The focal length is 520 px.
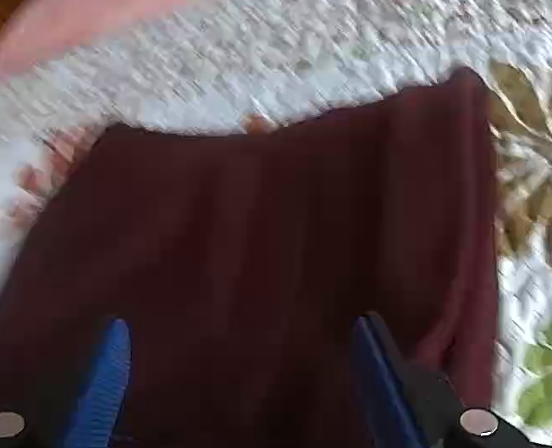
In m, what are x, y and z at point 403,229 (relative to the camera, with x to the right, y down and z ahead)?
(0.050, 0.003, 0.199)

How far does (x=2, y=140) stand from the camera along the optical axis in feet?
1.934

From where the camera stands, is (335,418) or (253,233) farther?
(253,233)

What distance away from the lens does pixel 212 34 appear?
0.479 metres

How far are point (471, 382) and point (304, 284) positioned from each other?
0.081m

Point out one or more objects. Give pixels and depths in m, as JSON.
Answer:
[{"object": "pants", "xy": [284, 257], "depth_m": 0.229}]

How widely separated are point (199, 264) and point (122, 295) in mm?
45

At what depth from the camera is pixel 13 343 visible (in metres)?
0.270

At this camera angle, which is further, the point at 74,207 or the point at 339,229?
the point at 74,207

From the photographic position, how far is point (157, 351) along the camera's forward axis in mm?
224

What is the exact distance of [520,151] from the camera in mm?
261

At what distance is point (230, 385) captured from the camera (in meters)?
0.197

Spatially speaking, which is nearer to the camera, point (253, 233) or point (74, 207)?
point (253, 233)

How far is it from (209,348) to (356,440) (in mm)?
81

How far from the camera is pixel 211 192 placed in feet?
0.894

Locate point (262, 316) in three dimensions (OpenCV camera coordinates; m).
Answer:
(-0.006, 0.039, 0.216)

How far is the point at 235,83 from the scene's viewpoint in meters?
0.412

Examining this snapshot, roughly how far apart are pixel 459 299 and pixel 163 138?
22.8 cm
